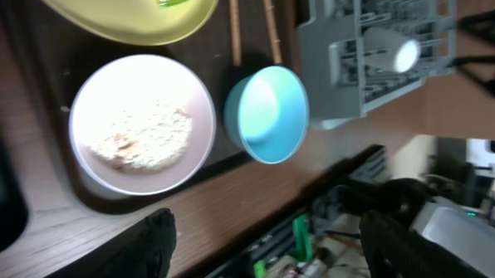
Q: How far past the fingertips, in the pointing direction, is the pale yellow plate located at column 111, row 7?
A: I'd say 19.1 cm.
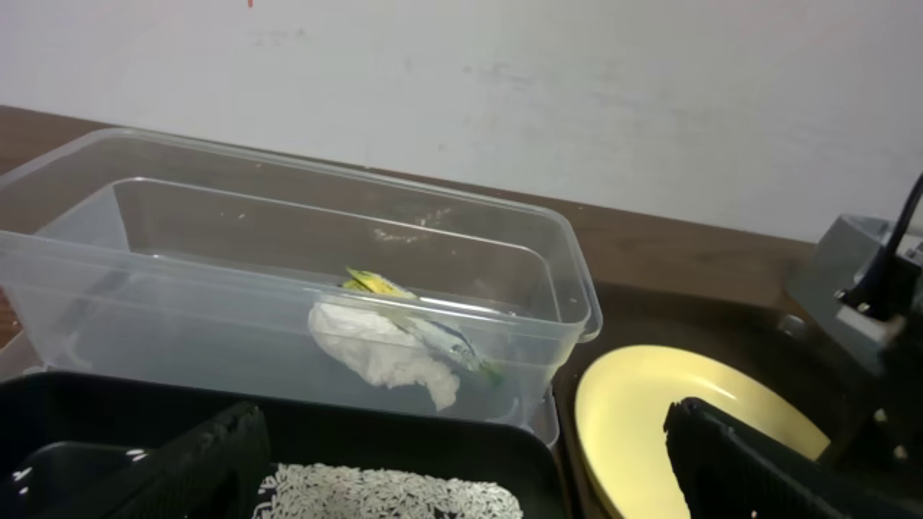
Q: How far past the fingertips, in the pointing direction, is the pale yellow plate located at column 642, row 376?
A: I'd say 21.1 cm.
